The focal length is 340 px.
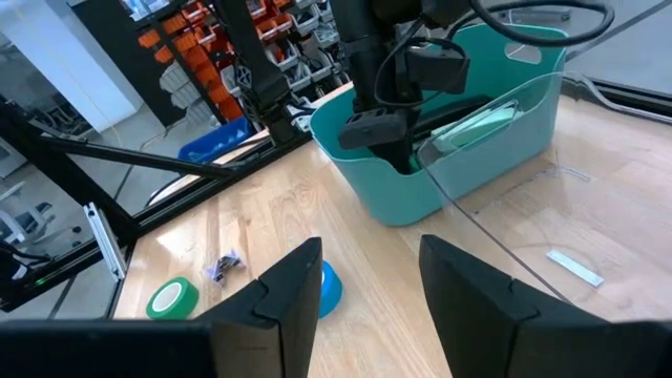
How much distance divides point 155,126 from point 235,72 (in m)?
4.024

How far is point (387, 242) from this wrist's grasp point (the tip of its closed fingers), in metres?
0.293

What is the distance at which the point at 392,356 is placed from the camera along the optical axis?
29.3 centimetres

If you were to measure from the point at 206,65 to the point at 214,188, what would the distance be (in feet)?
7.398

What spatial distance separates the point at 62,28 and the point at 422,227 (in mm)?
4915

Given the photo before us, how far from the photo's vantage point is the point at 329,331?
0.337 metres

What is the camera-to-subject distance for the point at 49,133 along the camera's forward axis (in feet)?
1.780

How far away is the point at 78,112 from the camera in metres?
4.131

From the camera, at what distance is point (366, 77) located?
320 mm

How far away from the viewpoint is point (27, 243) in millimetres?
2827

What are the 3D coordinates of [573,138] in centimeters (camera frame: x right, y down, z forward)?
(27.8, -6.3, 39.5)

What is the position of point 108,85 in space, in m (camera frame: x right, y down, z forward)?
(-2.745, -1.277, 4.039)

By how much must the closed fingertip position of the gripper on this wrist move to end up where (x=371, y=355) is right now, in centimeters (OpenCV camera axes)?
(2.0, 12.7, 19.2)

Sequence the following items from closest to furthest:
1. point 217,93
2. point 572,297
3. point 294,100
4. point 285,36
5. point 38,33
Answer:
point 572,297
point 294,100
point 285,36
point 217,93
point 38,33

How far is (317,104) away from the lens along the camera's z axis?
820mm

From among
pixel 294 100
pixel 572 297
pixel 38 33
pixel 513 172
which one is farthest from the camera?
pixel 38 33

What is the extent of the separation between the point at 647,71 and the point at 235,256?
2382mm

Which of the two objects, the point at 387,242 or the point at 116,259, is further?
the point at 116,259

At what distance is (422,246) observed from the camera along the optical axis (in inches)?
4.12

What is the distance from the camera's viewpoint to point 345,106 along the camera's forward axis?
474 millimetres

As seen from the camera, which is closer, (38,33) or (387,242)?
(387,242)

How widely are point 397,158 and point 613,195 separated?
0.207 meters

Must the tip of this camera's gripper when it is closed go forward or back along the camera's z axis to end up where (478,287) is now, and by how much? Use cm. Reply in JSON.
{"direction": "back", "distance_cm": 3.9}

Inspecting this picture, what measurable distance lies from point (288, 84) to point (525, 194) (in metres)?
0.434

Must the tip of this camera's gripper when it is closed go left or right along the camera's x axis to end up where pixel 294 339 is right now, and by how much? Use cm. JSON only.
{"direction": "left", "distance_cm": 1.9}

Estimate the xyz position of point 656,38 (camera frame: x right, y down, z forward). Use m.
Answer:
(1.892, -0.910, 1.998)

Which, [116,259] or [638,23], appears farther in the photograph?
[638,23]
